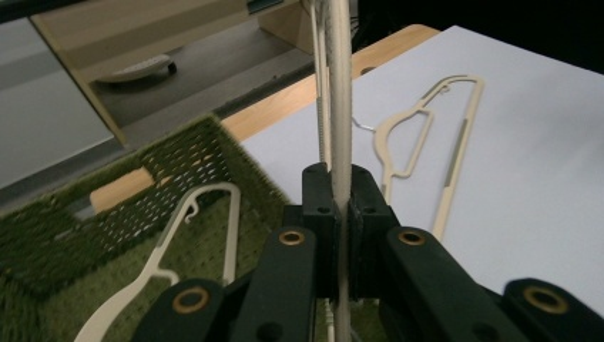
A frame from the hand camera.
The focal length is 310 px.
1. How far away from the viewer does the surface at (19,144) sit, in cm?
115.2
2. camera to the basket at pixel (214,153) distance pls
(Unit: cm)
37.9
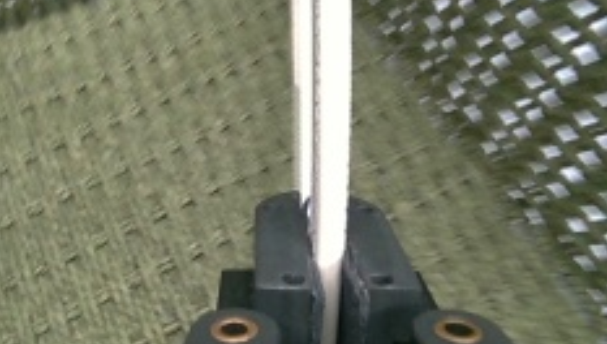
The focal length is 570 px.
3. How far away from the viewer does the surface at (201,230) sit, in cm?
23.1
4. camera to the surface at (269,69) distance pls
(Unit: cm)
27.5
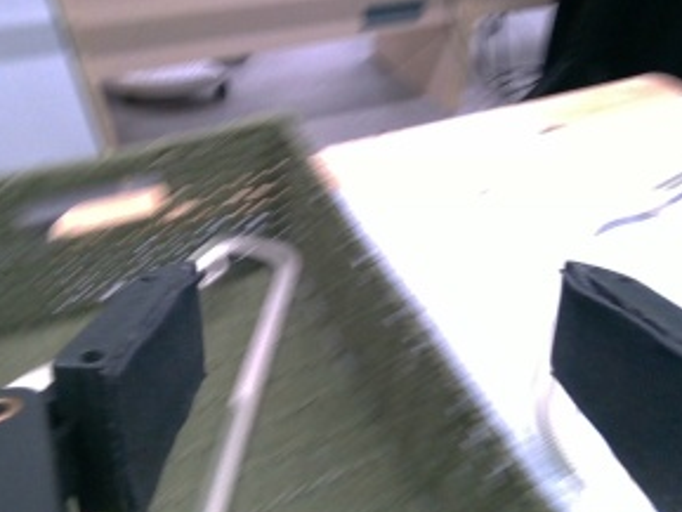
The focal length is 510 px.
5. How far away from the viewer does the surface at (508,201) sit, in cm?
47.6
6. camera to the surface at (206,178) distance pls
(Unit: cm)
33.8
